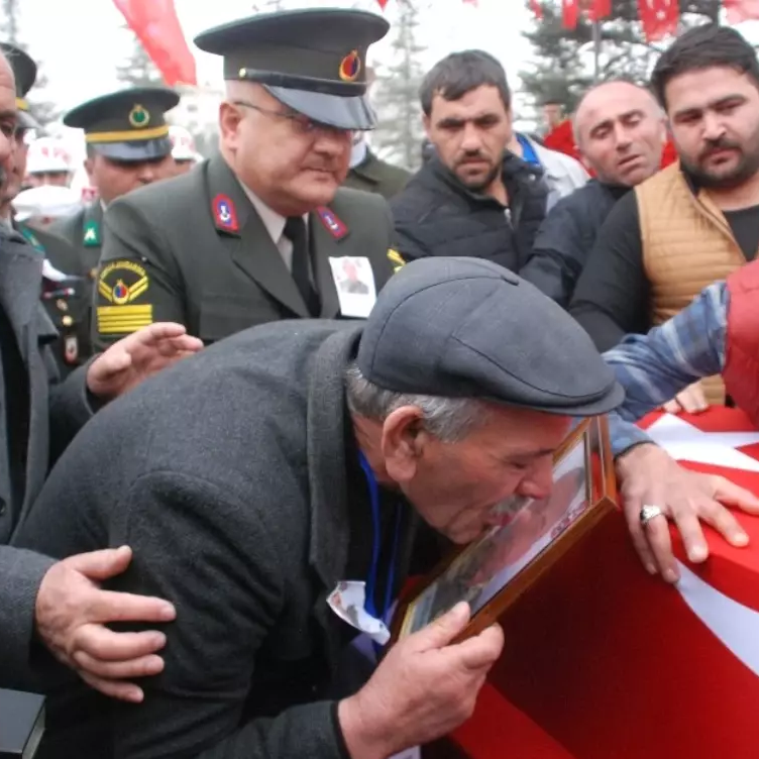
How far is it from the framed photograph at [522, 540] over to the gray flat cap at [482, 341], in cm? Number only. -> 28.4
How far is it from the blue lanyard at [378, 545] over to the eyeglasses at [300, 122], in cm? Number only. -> 81.4
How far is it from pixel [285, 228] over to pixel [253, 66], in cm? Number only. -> 25.3
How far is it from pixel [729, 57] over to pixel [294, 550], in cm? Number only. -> 134.9
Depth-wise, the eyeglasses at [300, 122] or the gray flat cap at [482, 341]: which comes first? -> gray flat cap
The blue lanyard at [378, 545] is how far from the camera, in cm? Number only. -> 168.9
